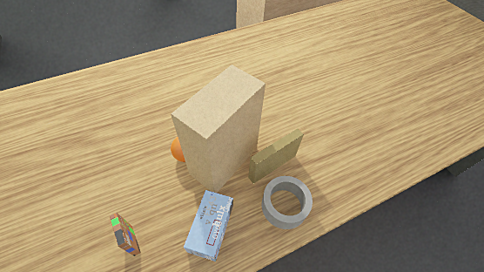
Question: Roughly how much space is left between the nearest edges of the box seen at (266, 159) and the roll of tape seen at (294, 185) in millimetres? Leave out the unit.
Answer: 31

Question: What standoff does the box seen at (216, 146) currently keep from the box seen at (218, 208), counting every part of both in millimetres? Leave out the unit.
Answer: 13

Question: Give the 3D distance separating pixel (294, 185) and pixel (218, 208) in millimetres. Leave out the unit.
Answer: 176

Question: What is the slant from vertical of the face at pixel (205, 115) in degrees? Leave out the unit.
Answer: 90

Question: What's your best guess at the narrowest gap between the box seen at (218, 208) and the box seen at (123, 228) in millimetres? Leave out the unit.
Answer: 94

